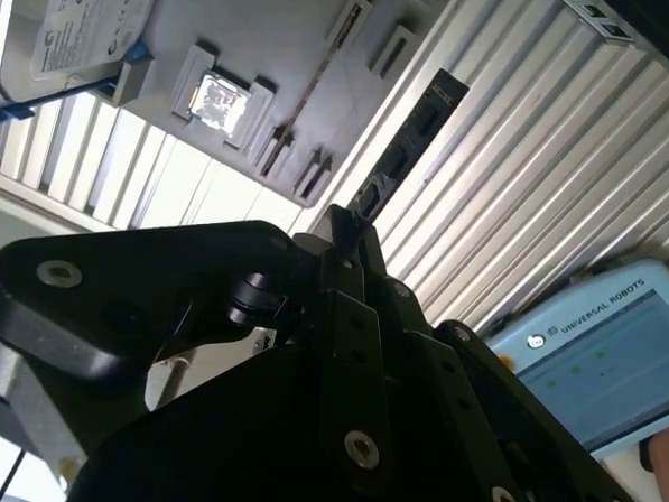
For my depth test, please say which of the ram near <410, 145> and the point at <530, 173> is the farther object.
the point at <530, 173>
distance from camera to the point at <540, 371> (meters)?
roughly 0.437 m
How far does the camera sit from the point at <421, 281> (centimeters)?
roughly 42.3 cm
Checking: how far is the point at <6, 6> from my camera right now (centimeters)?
roughly 17.6 cm
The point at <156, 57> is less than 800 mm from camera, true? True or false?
true
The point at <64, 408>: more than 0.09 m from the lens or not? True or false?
false
